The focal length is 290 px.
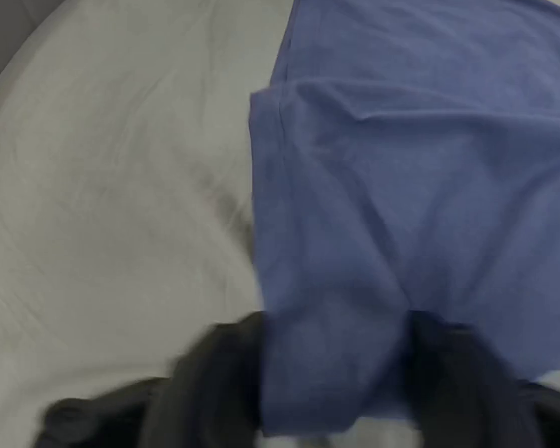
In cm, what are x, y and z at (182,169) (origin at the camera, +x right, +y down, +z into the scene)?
(-5.1, -2.7, 14.1)

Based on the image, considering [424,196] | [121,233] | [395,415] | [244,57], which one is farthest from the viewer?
[244,57]

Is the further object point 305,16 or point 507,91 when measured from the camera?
point 305,16

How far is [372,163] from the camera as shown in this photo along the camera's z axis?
0.412 ft

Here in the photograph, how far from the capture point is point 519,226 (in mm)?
95

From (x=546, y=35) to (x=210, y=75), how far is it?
0.294 metres

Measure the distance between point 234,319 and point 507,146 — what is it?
0.496ft

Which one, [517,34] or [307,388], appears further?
[517,34]

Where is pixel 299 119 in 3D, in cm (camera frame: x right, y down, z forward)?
(0.8, -5.1, 13.2)

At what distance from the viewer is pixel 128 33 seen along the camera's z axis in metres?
0.214

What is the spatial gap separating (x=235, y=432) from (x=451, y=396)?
0.063 meters

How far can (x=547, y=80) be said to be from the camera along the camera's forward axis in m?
0.121

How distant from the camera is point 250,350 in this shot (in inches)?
3.64

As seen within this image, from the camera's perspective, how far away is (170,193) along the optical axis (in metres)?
0.138

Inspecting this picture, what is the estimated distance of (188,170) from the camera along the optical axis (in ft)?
0.460

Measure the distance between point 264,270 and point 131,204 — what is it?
8.1 centimetres

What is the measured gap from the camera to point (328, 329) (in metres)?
0.100

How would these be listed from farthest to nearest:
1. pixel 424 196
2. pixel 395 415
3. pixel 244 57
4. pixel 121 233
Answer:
pixel 244 57 > pixel 121 233 > pixel 424 196 > pixel 395 415

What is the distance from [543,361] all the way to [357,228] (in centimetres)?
10.5

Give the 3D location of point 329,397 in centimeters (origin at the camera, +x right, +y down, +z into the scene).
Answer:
(1.5, 6.3, 9.2)

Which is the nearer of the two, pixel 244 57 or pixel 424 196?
pixel 424 196

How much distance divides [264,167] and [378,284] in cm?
7.2

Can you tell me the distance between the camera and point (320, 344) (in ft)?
0.324
